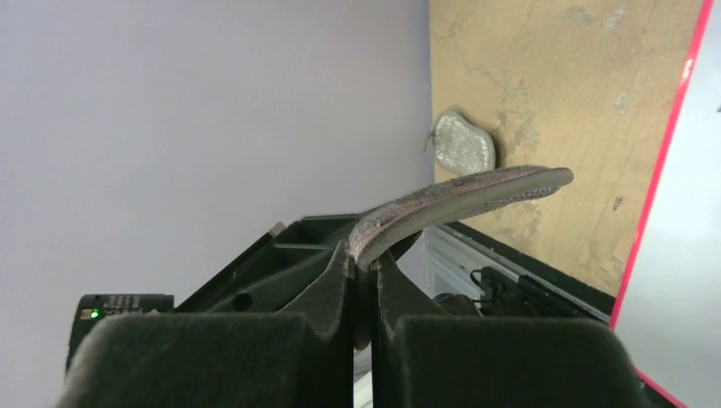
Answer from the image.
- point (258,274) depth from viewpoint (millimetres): 194
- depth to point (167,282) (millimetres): 586
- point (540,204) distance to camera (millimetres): 424
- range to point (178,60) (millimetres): 518
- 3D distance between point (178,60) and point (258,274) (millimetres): 457
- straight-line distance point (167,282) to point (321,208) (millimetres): 274
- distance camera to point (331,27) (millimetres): 570
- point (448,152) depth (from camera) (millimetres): 564
